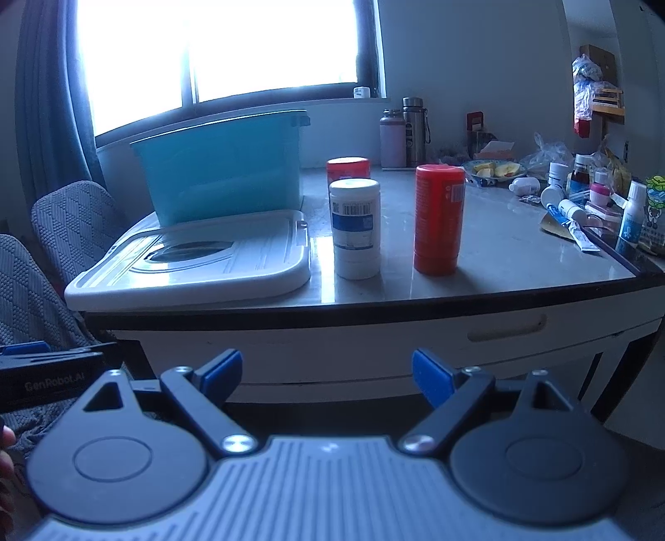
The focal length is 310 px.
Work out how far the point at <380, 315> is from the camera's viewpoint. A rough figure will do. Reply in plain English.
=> Close to 29 cm.
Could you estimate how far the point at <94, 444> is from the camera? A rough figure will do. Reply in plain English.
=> Around 4 cm.
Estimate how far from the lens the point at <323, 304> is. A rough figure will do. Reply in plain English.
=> About 28 cm from the camera.
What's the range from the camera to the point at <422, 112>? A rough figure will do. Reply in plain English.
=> It's 90 cm away.
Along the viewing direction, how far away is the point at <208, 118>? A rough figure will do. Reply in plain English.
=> That's 96 cm.
